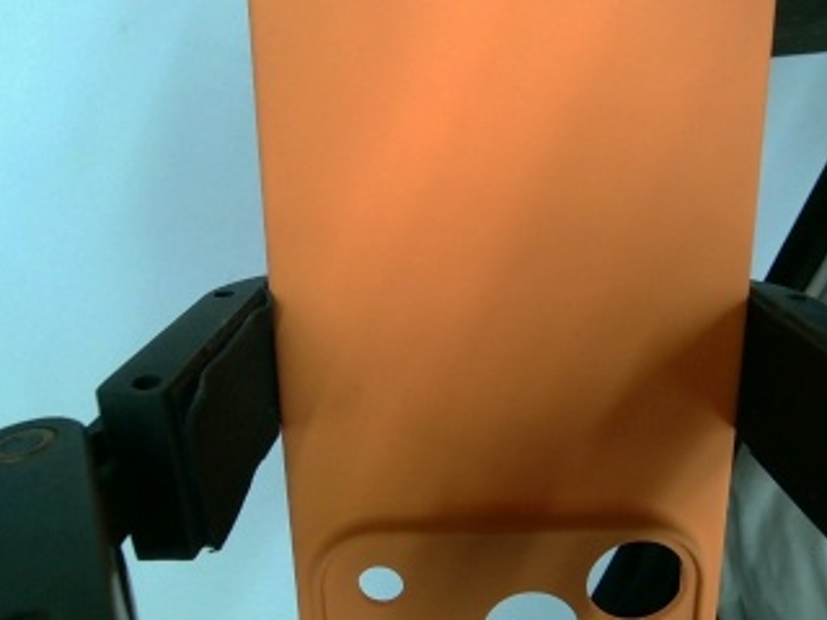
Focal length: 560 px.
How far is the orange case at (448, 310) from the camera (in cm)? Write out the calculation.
Real span ≈ 6.7 cm
Opposite edges: (277, 310), (743, 310)
Apparent span = 743 − 277 = 466 px
Depth = focal length × real span ÷ apparent span = 560 × 6.7 ÷ 466 = 8.1 cm
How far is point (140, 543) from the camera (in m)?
0.07
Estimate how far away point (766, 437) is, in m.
0.08
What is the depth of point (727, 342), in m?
0.08
